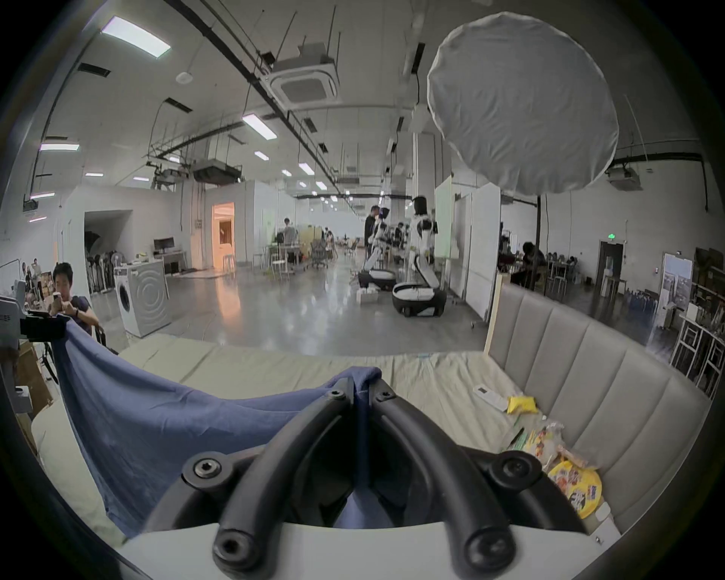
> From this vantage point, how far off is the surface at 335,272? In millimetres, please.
5570mm.
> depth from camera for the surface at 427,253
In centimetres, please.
252.8cm.
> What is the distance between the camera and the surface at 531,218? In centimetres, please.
610.1cm.
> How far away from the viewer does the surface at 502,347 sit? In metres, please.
0.787m.
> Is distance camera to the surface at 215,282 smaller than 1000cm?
Yes.
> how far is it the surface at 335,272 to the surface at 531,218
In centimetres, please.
738.2cm.
